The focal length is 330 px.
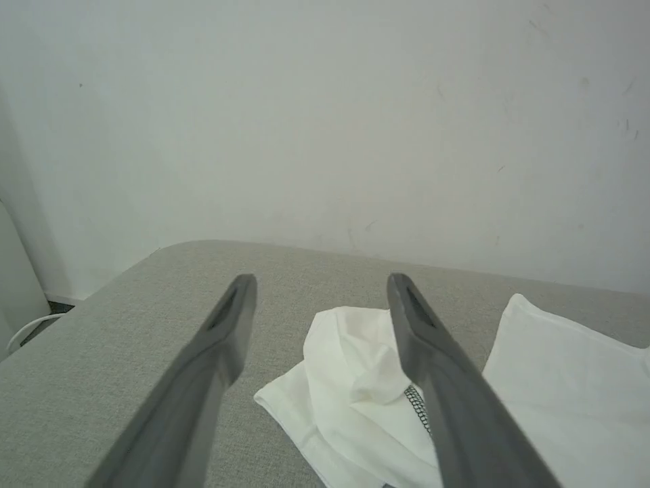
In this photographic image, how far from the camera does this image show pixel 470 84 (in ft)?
1.587

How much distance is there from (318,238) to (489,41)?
42.2 cm

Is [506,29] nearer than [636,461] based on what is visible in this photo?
No

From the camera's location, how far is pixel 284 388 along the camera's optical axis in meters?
0.260

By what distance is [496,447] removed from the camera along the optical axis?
0.054 meters

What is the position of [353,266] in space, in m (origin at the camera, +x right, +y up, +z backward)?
(0.037, -0.030, -0.453)

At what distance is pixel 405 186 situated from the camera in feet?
1.889

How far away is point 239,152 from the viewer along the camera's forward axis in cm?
61.0

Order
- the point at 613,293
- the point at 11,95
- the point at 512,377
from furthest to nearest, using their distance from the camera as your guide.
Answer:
the point at 11,95 → the point at 613,293 → the point at 512,377

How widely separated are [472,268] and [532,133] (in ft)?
0.817

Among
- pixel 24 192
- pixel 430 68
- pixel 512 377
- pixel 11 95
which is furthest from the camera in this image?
pixel 24 192

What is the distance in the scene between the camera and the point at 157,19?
0.531m

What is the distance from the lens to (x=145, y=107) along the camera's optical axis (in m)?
0.605

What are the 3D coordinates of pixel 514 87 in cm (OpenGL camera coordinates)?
(27.7, 23.0, -47.4)

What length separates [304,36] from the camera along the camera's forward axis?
19.74 inches

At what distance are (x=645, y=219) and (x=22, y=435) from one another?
2.653ft

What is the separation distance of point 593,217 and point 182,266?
0.641 m

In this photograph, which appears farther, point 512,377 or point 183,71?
point 183,71

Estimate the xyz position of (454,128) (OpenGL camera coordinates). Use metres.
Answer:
(0.203, 0.181, -0.517)

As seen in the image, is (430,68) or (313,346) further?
(430,68)

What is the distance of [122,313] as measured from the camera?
0.357m

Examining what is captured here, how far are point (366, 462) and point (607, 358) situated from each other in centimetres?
24.8

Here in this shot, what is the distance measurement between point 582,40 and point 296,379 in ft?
1.845
